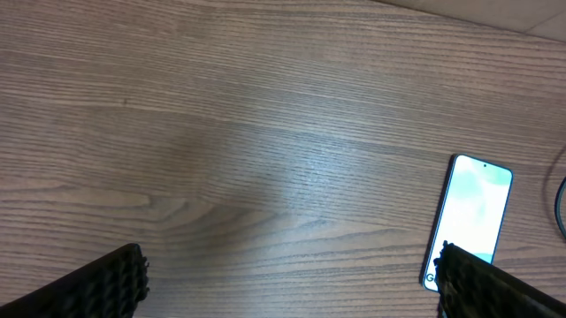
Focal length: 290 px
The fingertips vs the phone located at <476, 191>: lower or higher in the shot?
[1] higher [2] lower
2
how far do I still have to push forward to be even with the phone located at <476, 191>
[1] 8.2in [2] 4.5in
1
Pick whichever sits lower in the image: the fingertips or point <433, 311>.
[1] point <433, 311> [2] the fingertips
1
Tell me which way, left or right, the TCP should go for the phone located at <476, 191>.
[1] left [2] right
2
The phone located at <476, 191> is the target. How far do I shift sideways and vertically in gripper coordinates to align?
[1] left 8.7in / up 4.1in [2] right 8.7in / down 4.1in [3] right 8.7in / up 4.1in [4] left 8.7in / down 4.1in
2
